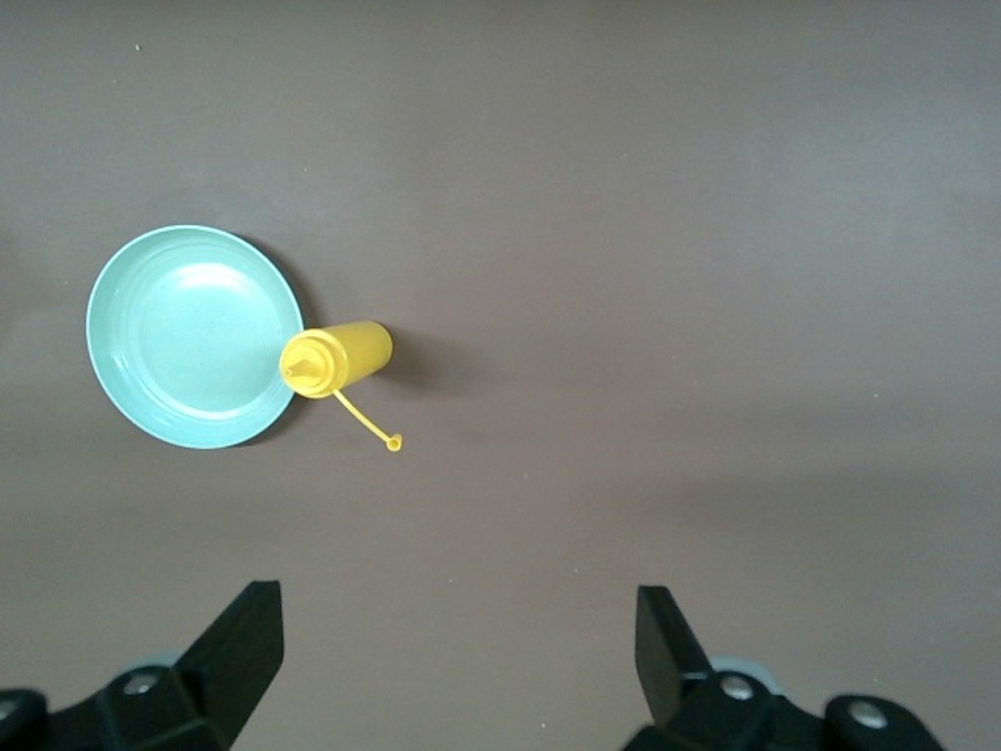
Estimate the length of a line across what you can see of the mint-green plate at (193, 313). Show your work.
True size ~ 19.8 cm
Edges: (175, 443), (209, 228)
Size in the image = sqrt((209 - 175)**2 + (443 - 228)**2) = 218 px
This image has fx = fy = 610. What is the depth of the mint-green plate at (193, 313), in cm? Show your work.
Depth = focal length * true size / size in the image = 610 * 19.8 / 218 = 55.4 cm
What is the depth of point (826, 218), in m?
0.513
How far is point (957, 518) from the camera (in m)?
0.547
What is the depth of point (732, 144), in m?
0.508
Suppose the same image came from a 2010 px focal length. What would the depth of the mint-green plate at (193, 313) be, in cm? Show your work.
Depth = focal length * true size / size in the image = 2010 * 19.8 / 218 = 182.6 cm
